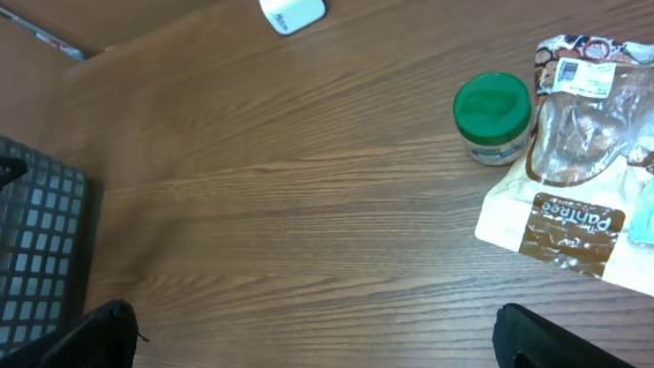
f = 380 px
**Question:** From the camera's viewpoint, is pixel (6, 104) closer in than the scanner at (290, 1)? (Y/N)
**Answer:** N

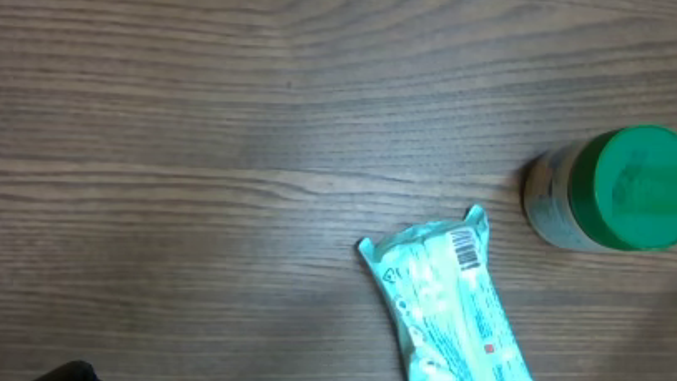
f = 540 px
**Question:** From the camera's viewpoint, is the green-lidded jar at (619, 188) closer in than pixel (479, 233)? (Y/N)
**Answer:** Y

